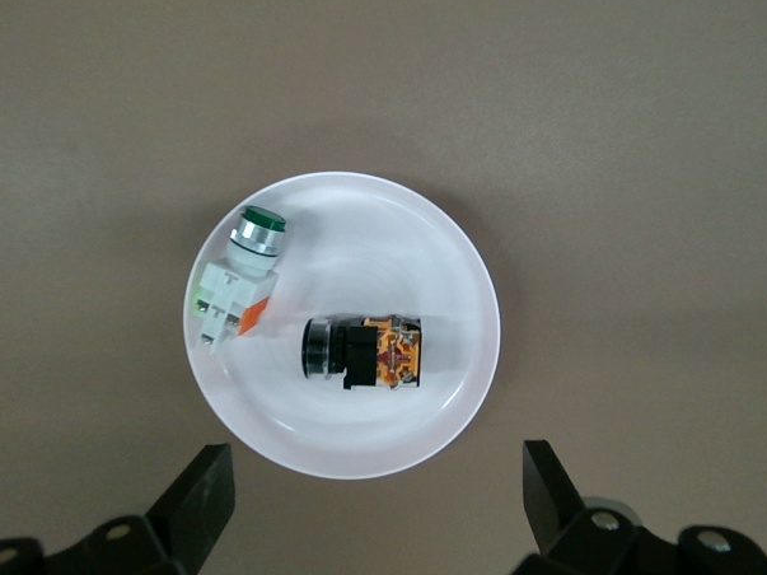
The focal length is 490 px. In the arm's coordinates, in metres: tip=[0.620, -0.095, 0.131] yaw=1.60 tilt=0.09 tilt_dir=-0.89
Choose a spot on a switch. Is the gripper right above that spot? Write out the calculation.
Switch: pixel (365, 353)
Going straight down, the gripper lands at: (402, 344)
Error right in the image ~ -0.021 m
Error up in the image ~ -0.004 m
Image right, in the arm's axes = (cos(yaw), sin(yaw)) = (cos(1.60), sin(1.60)) = (-0.029, 1.000)
Image up, in the arm's axes = (-sin(yaw), cos(yaw)) = (-1.000, -0.029)
Move = error right * image right + error up * image up = -0.021 * (-0.029, 1.000) + (-0.004) * (-1.000, -0.029) = (0.005, -0.021) m
Target = tip + move = (0.620, -0.095) + (0.005, -0.021) = (0.625, -0.116) m
Length of the move = sqrt(0.005**2 + (-0.021)**2) = 0.022 m
Lined up (within 0.02 m)? 0.022 >= 0.02, so no
